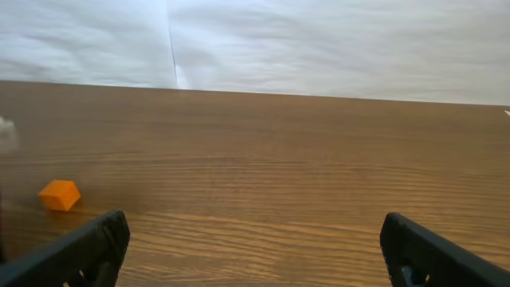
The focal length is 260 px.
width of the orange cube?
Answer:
roughly 4.1 centimeters
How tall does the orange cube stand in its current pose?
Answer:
roughly 2.5 centimeters
